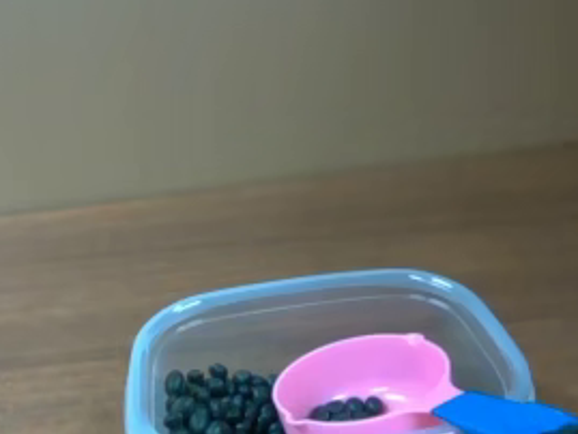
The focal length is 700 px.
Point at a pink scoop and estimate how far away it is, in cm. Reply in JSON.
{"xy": [370, 366], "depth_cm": 32.0}
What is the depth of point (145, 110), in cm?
60.6
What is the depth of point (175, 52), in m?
0.586
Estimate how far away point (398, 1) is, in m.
0.577
